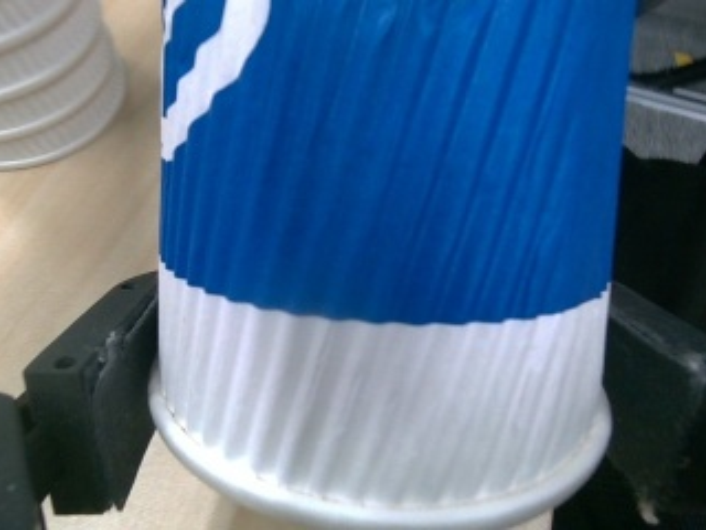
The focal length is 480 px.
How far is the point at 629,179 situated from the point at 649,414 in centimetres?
26.3

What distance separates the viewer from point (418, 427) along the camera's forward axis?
0.055 m

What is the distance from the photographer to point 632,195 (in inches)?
11.31

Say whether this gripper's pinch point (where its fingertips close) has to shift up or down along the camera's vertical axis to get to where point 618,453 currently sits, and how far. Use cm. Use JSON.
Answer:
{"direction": "down", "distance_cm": 2.1}

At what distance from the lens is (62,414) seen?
0.200 feet

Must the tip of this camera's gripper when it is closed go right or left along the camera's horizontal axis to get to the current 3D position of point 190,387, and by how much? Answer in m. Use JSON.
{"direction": "left", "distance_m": 0.022}

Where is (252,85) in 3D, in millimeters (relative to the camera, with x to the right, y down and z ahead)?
(-10, -18, 48)

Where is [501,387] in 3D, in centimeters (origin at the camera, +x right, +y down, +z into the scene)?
(1.7, 1.4, 5.7)

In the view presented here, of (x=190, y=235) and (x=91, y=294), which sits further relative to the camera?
(x=91, y=294)

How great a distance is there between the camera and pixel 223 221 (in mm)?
53

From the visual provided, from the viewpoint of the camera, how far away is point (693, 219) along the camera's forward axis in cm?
26.8

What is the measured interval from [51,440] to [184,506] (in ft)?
0.243

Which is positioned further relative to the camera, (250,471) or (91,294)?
(91,294)

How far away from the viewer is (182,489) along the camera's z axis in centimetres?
12.6

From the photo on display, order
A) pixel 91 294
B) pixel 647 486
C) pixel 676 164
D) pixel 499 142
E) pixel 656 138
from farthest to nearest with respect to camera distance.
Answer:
pixel 656 138 → pixel 676 164 → pixel 91 294 → pixel 647 486 → pixel 499 142

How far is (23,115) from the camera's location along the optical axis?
15.0cm

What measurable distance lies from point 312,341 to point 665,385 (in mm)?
49

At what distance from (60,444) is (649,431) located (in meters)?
0.082

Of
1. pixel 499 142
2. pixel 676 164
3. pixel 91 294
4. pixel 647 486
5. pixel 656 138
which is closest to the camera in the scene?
pixel 499 142

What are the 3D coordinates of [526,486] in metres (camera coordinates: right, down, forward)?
(0.022, 0.028, 0.062)

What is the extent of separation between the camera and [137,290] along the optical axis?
0.084 metres

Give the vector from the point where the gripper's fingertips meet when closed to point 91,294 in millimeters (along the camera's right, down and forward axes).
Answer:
(-85, 2, 33)

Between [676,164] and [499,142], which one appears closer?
[499,142]

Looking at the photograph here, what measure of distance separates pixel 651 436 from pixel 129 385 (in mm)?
76

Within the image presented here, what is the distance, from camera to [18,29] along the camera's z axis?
130 mm

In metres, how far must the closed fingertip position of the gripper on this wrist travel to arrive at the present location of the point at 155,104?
0.130
